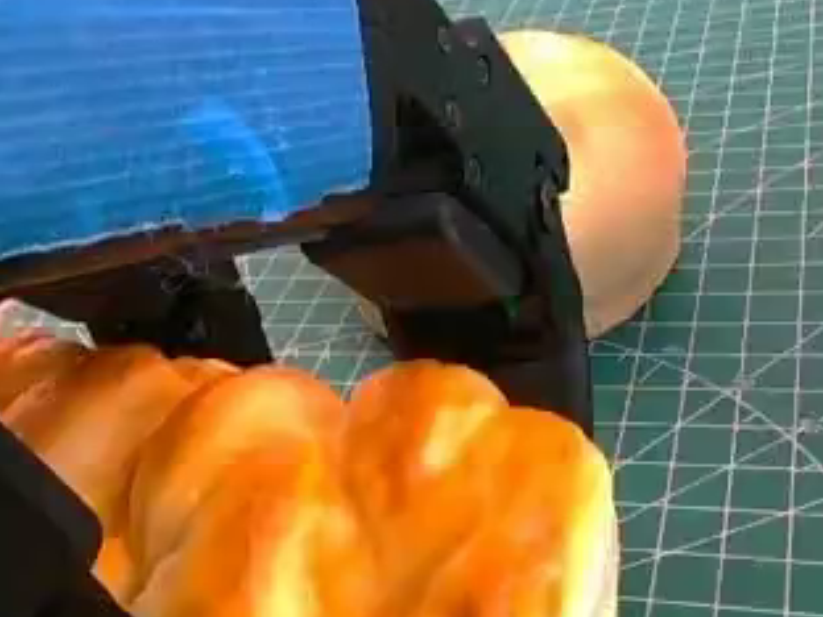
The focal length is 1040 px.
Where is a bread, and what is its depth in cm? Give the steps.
Location: (621, 206)
Endpoints: (575, 34), (654, 294)
Size in pixels = √((654 − 575)² + (294 − 34)²) = 272 px
Actual size ≈ 5.4 cm
Distance = focal length × actual size ÷ size in pixels = 1040 × 5.4 ÷ 272 = 20.6 cm
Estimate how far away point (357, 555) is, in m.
0.117
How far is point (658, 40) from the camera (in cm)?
30.5
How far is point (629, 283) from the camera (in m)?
0.201
